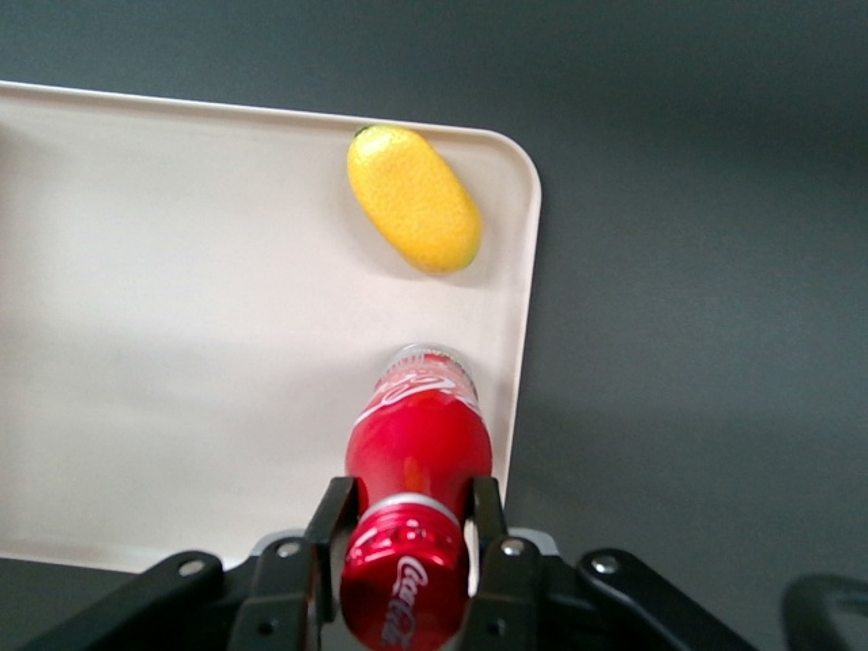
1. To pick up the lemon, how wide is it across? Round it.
2 inches.
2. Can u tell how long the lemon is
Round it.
3 inches.
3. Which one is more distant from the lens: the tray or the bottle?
The tray.
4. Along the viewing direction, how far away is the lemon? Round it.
10 inches.
